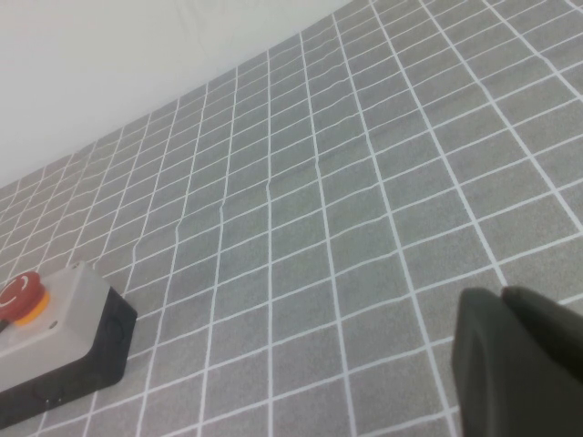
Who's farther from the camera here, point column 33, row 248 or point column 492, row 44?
Point column 33, row 248
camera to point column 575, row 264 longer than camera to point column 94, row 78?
No
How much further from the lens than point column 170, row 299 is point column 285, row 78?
Approximately 19.2 cm
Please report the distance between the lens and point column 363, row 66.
Approximately 54.7 cm
